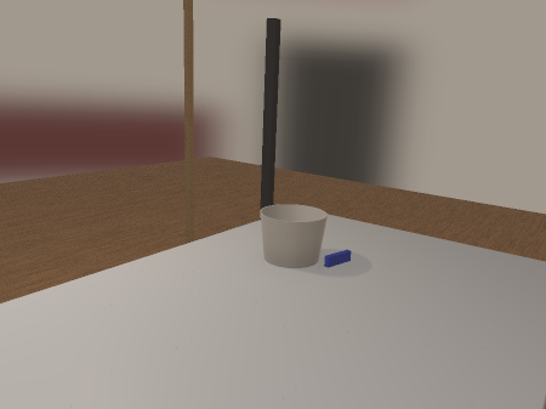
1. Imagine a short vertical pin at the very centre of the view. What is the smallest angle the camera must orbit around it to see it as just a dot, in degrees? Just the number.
76
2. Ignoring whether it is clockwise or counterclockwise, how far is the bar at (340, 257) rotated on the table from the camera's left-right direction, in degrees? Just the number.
40
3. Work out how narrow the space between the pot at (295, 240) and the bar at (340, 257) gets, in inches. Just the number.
0.6
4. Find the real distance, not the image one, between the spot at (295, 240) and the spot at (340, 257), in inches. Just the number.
4.3
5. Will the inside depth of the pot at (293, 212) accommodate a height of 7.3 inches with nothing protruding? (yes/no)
No.
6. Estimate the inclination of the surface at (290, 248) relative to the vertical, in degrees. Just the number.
7
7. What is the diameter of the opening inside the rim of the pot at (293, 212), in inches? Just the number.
5.1
